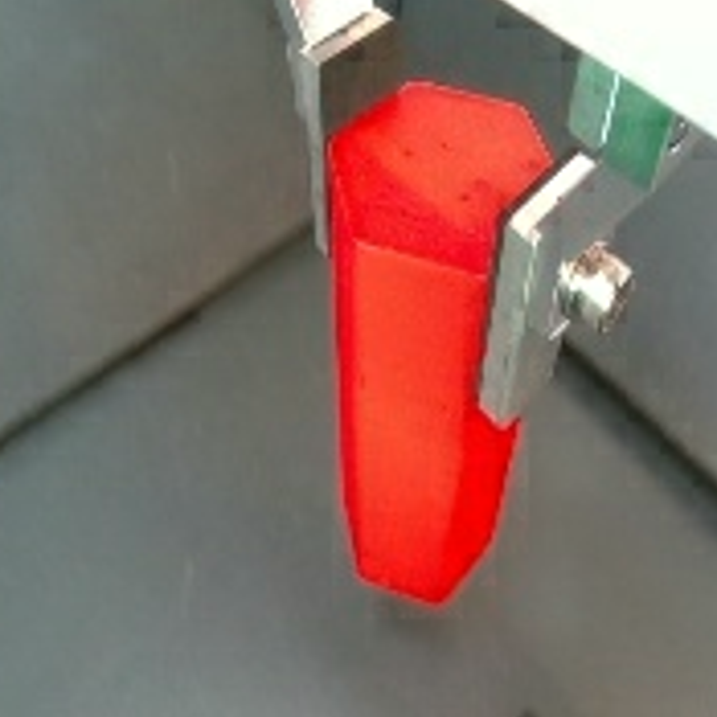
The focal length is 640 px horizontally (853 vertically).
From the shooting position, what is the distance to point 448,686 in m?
0.218

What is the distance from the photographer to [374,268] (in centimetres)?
12.5

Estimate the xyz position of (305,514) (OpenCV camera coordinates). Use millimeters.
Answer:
(-21, 47, 256)

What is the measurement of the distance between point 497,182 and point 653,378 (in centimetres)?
16.2

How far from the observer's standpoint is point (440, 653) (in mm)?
224

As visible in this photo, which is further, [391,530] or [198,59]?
[198,59]

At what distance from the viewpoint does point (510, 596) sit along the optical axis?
0.235 metres

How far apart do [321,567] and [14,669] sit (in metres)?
0.113

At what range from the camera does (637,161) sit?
9.8 cm

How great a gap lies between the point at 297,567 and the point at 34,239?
0.153 meters

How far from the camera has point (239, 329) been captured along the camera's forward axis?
30.9 centimetres

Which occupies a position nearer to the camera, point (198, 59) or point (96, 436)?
point (96, 436)

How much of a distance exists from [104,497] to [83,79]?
5.34 inches

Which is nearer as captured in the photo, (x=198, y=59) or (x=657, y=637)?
(x=657, y=637)

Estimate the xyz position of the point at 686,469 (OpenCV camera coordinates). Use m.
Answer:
(0.137, 0.035, 0.261)

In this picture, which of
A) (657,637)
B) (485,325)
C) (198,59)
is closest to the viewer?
(485,325)

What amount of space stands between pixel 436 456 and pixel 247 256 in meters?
0.195

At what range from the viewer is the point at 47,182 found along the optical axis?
281 mm

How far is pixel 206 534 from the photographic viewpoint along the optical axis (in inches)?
9.95

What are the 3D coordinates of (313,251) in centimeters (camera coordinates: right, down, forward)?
(-2.3, -4.1, 33.5)

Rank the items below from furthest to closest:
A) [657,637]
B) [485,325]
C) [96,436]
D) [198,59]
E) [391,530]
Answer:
[198,59], [96,436], [657,637], [391,530], [485,325]

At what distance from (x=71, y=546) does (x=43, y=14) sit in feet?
0.547

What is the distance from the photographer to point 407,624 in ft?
0.756
